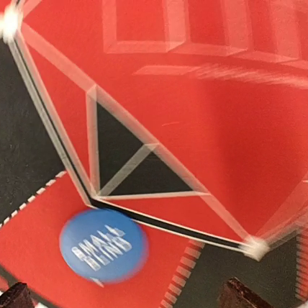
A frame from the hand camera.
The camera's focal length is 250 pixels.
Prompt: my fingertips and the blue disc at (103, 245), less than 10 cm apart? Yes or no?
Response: Yes.

